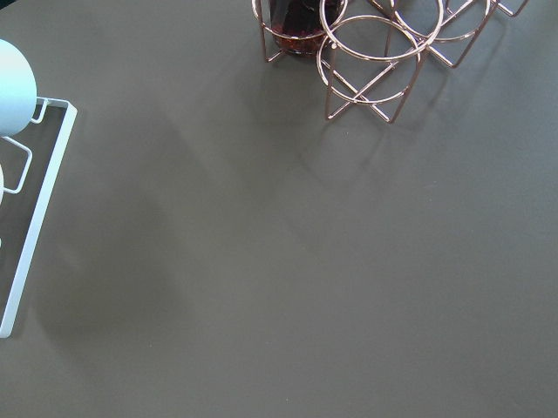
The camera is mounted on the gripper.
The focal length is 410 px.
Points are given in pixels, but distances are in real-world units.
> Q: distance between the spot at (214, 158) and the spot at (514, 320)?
Approximately 11.9 inches.
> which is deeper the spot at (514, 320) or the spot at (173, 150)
That's the spot at (173, 150).
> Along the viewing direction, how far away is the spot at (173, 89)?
I'd estimate 16.4 inches.
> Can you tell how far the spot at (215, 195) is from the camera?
The spot at (215, 195) sits about 15.1 inches away.
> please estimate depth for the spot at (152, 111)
Close to 16.2 inches.
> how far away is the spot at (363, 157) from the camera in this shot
That's 15.2 inches.
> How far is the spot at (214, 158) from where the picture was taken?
About 15.5 inches.
